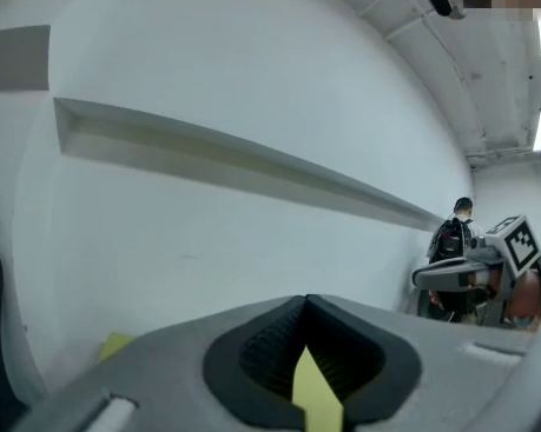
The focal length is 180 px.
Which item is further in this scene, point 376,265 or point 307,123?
point 376,265

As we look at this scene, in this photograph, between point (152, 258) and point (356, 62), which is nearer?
point (152, 258)

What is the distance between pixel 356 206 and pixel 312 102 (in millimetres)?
623

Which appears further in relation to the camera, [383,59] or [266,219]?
[383,59]

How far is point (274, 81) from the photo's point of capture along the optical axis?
1.975 ft

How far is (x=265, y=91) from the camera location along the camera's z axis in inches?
23.21

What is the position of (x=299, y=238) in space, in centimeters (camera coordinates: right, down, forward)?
(13.6, 10.6, 82.0)

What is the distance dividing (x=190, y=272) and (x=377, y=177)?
99.9 cm

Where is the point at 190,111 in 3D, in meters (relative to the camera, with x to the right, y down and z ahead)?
(-0.257, -0.318, 0.495)

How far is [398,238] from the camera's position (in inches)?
45.41

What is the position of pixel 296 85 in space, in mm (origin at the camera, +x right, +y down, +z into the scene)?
(90, -552, 641)

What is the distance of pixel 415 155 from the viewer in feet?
3.47

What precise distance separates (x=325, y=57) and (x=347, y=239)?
39.98 inches

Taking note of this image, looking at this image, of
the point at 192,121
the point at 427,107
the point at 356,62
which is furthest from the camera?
the point at 427,107

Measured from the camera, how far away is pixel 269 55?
58.9 centimetres

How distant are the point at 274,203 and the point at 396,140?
0.95 metres

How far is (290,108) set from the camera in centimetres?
63.1

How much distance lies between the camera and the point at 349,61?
0.78 meters

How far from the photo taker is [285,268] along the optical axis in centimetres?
79.3

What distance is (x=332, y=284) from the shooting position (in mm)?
894

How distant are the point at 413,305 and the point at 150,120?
89.79 inches

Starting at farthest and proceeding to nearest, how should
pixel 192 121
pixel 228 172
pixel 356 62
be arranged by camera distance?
pixel 356 62 > pixel 228 172 > pixel 192 121

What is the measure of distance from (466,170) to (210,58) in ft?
13.09
